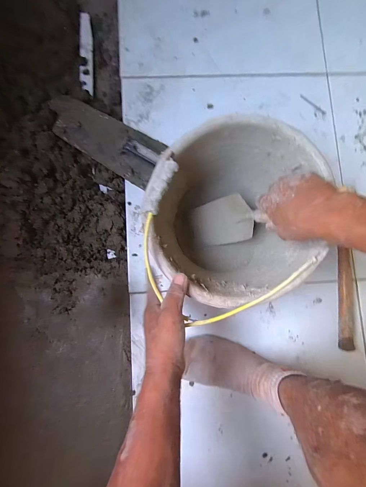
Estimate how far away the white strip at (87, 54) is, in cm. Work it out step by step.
Edge pixels: (86, 12), (86, 91)
Physical size ≈ 19.5 cm
Size in the image = 91 − 12 = 79 px
Focal length ≈ 250 px
Distance from the camera = focal length × physical size ÷ size in the image = 250 × 19.5 ÷ 79 = 61.7 cm
